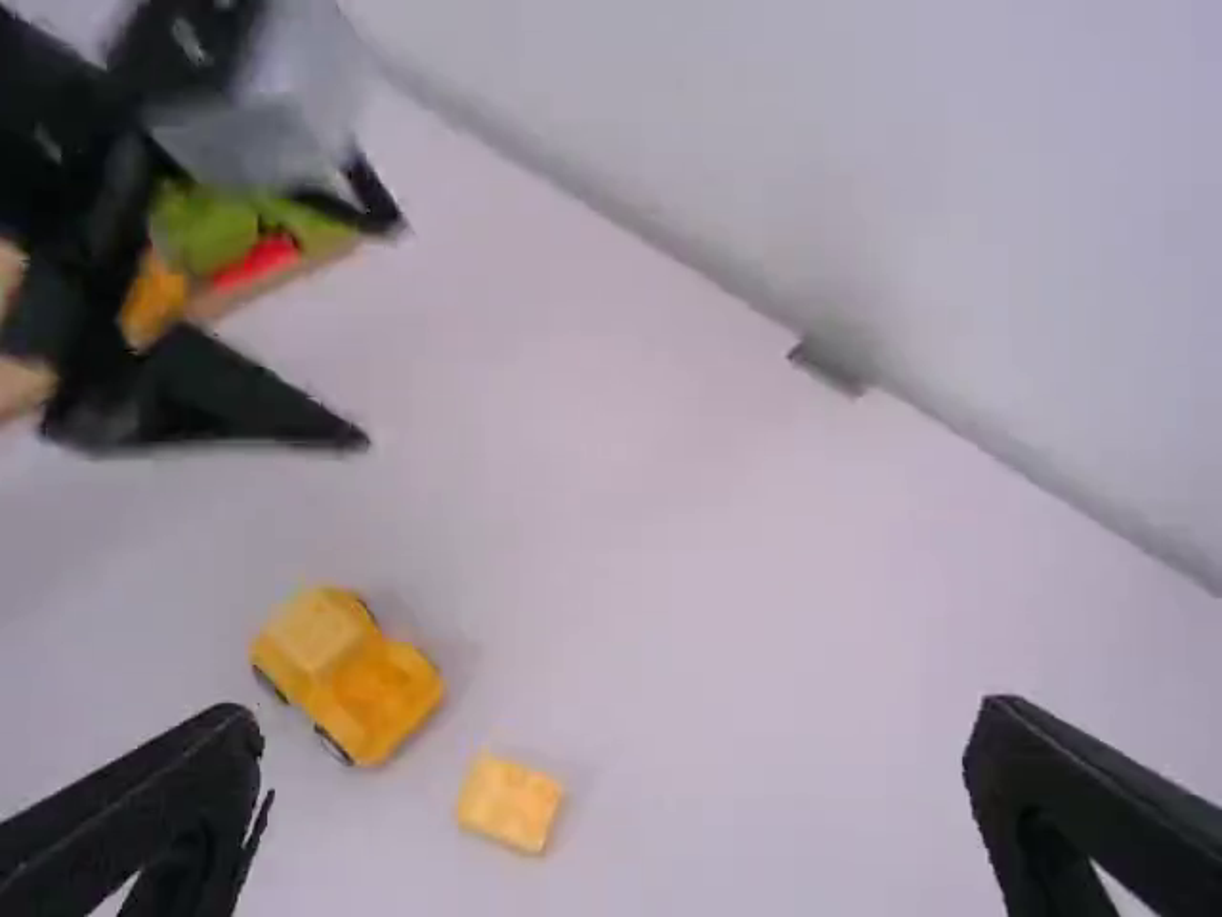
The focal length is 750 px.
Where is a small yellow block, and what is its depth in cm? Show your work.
Location: (506, 803)
Endpoints: (465, 787), (553, 820)
Size in pixels = √((553 − 465)² + (820 − 787)²) = 94 px
Actual size ≈ 4.4 cm
Distance from the camera = focal length × actual size / size in pixels = 750 × 4.4 / 94 = 35.1 cm
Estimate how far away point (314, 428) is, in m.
0.234
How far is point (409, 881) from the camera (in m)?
0.342
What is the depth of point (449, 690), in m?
0.399
